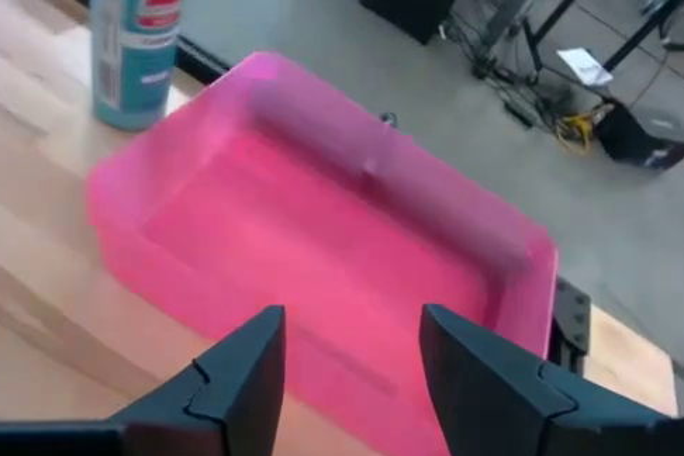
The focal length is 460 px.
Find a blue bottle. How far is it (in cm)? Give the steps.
Pixel: (135, 57)
Opposite edges: (90, 66), (175, 66)
Size in the image = 175 - 90 = 85 px
Physical size: about 5.1 cm
Depth = focal length * physical size / size in the image = 460 * 5.1 / 85 = 27.6 cm
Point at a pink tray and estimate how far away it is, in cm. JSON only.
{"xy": [337, 268], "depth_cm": 32.0}
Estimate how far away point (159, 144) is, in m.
0.255
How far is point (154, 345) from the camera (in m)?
0.247
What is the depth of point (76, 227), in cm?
26.7
